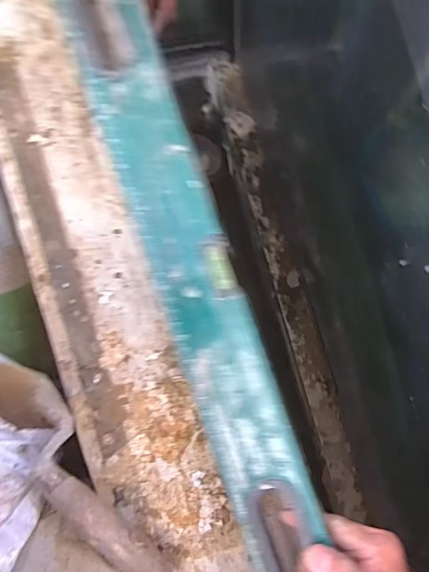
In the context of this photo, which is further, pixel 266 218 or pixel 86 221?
pixel 266 218

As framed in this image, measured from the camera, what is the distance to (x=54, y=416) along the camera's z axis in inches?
14.78

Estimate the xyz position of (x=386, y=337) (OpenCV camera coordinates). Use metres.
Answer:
(0.426, 0.128, 1.058)

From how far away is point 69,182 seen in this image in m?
0.435

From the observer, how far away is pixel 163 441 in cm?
36.5

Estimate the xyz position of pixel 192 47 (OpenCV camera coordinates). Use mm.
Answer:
(-34, -577, 1360)

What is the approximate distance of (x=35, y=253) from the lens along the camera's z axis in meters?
0.417

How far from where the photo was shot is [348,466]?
41.42 inches

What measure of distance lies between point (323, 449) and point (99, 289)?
871mm

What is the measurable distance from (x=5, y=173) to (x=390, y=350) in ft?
2.890

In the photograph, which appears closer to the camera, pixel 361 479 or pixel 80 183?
pixel 80 183

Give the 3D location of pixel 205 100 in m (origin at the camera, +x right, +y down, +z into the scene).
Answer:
(-0.005, -0.515, 1.530)

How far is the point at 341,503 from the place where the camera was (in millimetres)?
1022

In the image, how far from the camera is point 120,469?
361mm

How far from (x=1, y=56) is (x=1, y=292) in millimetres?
195

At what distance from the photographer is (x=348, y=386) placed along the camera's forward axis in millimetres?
1090

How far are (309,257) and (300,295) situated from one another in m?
0.127

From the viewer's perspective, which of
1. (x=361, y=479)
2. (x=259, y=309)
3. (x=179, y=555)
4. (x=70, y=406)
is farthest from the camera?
(x=259, y=309)

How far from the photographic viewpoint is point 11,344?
1.530 feet

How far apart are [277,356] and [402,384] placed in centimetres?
50.8

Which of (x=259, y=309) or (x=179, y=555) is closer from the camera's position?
(x=179, y=555)

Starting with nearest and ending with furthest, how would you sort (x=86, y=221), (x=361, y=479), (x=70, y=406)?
1. (x=70, y=406)
2. (x=86, y=221)
3. (x=361, y=479)

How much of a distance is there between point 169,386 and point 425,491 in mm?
835
